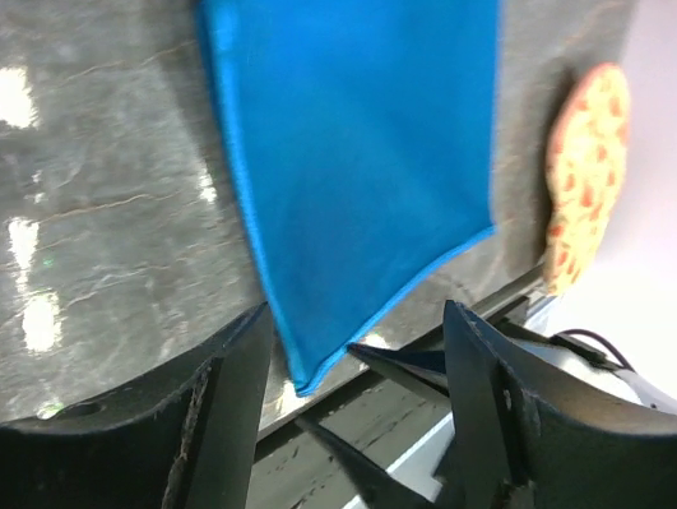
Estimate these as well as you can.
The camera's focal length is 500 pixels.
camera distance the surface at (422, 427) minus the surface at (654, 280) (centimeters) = -21
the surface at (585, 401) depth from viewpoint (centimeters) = 8
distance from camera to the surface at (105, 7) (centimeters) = 17
